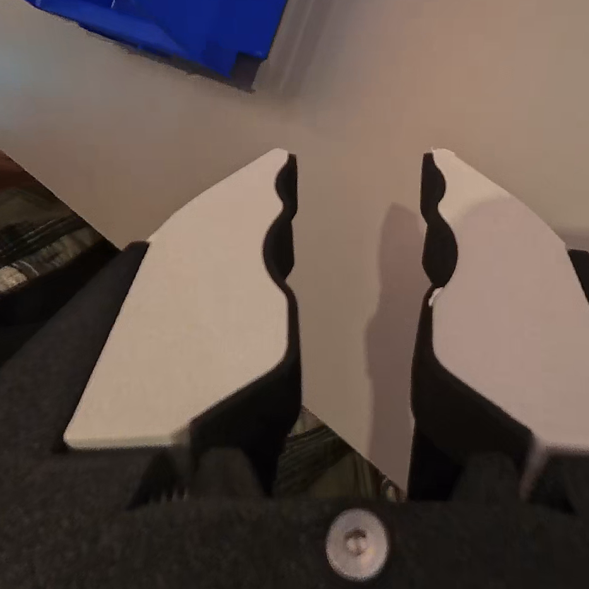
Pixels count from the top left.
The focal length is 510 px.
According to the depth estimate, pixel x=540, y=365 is 71 millimetres from the camera.
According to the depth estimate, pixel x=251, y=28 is 278 millimetres from the camera.
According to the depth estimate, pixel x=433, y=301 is 81 millimetres from the camera.
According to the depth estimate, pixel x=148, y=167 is 373 millimetres from the camera.
